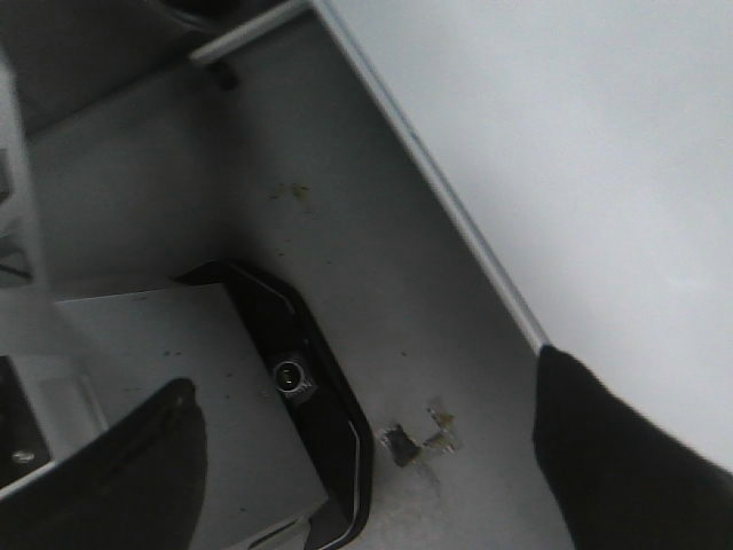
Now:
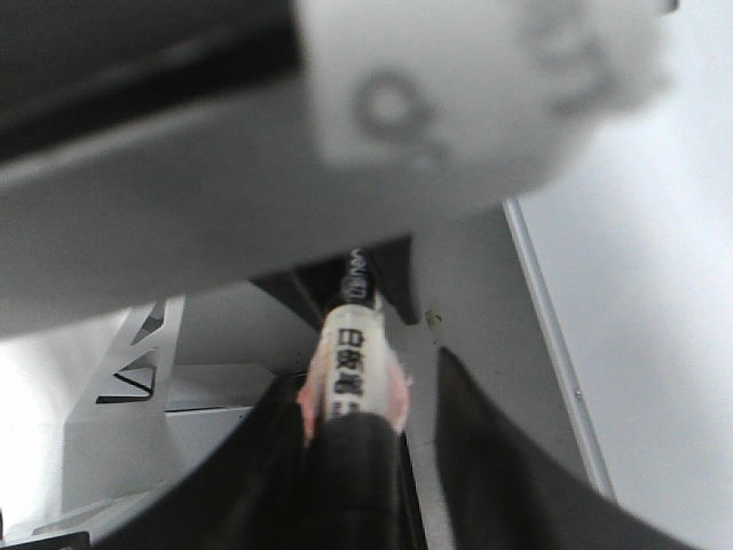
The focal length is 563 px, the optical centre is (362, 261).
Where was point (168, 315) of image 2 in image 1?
[17, 185]
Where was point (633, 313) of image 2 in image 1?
[438, 34]
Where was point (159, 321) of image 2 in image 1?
[5, 194]
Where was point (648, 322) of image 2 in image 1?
[450, 35]
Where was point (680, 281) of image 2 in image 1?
out of view
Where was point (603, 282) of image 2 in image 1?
[410, 20]
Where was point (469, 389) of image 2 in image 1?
on the gripper
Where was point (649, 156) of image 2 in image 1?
out of view
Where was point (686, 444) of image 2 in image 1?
[496, 120]
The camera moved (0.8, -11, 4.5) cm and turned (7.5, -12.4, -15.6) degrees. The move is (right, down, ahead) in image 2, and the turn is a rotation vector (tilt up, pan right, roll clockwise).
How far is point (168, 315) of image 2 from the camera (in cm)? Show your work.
Same point in image 1: (17, 185)
Lens distortion: small
Corrected for the turn = (17, 185) rotated by (-7.5, 12.4, 15.6) degrees = (189, 198)
Parallax in y = 198 − 315 = -117 px
Pixels from centre = 198 − 261 = -63 px
Depth = (focal length × move down − pixels from centre × move ahead) / parallax = (563 × (-11) − (-63) × 4.5) / (-117) = (-6193 − (-283.5)) / (-117) = -5909.5 / (-117) = 50.5 cm
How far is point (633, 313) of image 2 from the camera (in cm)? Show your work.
Same point in image 1: (438, 34)
Lens distortion: small
Corrected for the turn = (438, 34) rotated by (-7.5, 12.4, 15.6) degrees = (612, 149)
Parallax in y = 149 − 313 = -164 px
Pixels from centre = 149 − 261 = -112 px
Depth = (focal length × move down − pixels from centre × move ahead) / parallax = (563 × (-11) − (-112) × 4.5) / (-164) = (-6193 − (-504)) / (-164) = -5689 / (-164) = 34.7 cm
